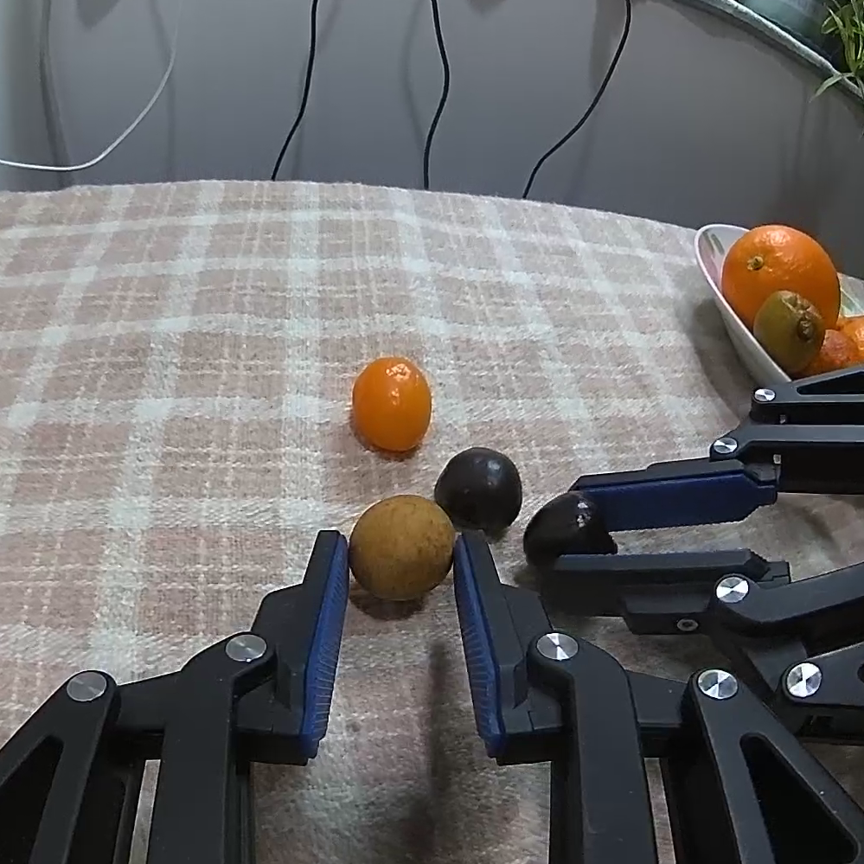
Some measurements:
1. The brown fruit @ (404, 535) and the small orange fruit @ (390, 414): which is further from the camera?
the small orange fruit
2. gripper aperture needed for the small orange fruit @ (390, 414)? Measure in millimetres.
about 24 mm
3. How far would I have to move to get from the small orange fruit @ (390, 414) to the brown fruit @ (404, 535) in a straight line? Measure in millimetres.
about 45 mm
